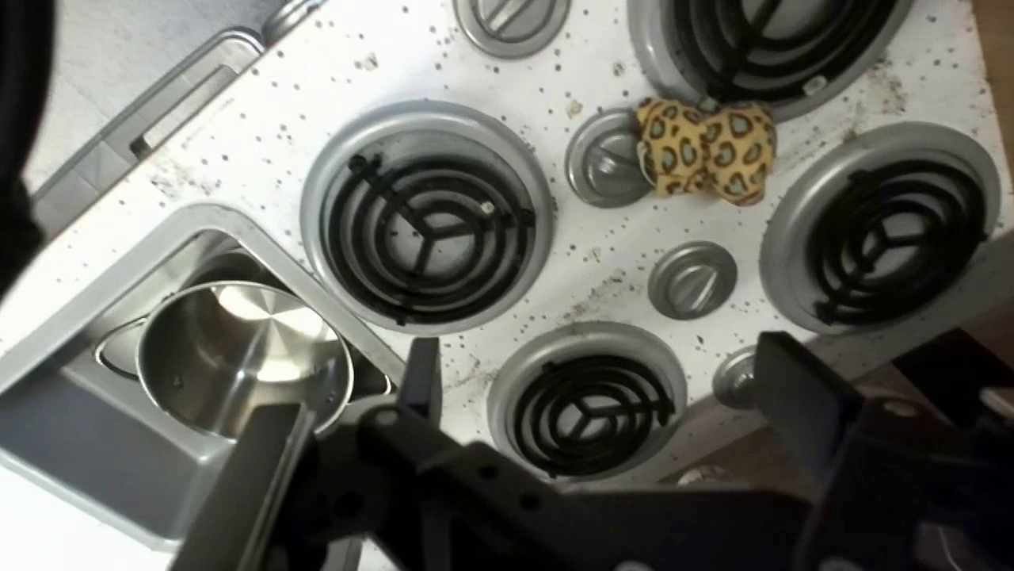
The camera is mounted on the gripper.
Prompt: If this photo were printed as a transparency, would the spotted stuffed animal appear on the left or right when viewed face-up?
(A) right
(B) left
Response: A

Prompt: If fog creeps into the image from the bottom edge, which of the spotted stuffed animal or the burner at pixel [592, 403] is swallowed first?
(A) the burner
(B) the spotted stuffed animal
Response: A

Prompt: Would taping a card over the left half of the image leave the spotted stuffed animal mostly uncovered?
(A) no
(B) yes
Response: B

